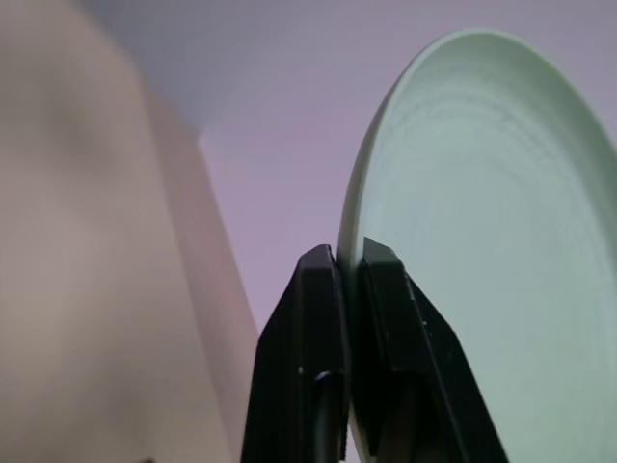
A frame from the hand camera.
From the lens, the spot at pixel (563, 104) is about 0.18m away.
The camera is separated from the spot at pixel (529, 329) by 0.16m.
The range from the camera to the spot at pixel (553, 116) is 0.18m.
